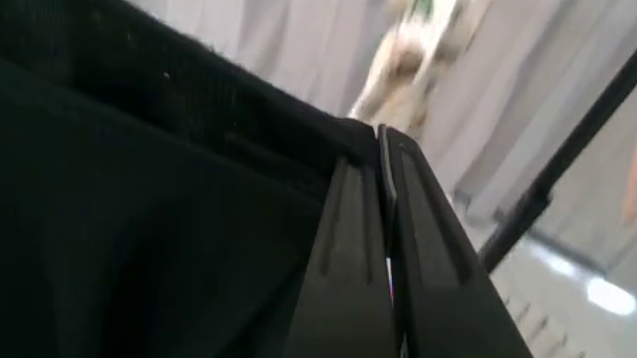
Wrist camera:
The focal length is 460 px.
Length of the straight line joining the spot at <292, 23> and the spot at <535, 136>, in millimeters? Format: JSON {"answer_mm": 836}
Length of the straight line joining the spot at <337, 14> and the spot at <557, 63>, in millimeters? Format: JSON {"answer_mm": 663}
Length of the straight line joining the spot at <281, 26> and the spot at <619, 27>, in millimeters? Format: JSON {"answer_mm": 989}
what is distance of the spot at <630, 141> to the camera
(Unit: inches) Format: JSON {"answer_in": 47.9}
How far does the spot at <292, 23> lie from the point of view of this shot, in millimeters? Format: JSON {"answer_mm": 1516}
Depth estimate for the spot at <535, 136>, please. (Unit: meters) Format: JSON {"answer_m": 1.253}
